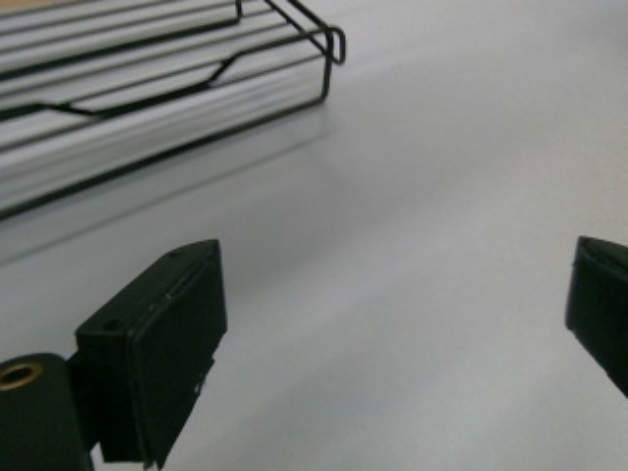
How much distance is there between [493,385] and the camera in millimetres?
152

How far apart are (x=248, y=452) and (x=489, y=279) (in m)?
0.118

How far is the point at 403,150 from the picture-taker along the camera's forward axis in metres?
0.230

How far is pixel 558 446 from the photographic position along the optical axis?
13.9 cm

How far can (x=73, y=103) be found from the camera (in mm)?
243

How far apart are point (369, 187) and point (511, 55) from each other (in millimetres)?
179

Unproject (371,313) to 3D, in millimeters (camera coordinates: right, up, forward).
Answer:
(24, -31, 169)

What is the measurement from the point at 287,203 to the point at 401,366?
0.092 m

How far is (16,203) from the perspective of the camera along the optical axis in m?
0.199

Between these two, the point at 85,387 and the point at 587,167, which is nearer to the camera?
the point at 85,387

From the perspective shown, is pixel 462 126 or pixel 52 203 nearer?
pixel 52 203

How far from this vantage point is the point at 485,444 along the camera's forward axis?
0.458 feet

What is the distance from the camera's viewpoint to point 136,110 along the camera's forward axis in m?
0.236

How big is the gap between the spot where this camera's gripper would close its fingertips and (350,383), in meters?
0.062

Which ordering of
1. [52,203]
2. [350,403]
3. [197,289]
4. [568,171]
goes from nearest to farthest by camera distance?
[197,289], [350,403], [52,203], [568,171]

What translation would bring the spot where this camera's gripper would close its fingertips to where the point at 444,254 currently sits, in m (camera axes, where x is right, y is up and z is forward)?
(0.039, -0.002, 0.077)

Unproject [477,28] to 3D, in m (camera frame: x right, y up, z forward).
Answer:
(0.128, 0.162, 0.320)

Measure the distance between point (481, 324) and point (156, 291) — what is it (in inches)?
5.29

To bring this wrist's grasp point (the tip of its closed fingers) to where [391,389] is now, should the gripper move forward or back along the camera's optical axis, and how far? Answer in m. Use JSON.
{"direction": "forward", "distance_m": 0.040}

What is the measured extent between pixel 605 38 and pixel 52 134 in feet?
1.301

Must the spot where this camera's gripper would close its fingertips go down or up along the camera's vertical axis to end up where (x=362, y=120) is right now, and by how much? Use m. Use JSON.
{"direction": "up", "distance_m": 0.073}

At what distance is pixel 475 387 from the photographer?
15.1 cm

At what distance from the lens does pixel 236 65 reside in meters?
0.273

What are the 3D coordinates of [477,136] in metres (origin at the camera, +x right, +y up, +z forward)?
(0.096, 0.058, 0.239)

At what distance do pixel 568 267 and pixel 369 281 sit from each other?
93 millimetres

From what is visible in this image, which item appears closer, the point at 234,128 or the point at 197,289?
the point at 197,289

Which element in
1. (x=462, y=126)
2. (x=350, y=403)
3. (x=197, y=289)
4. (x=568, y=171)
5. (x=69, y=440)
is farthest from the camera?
(x=462, y=126)
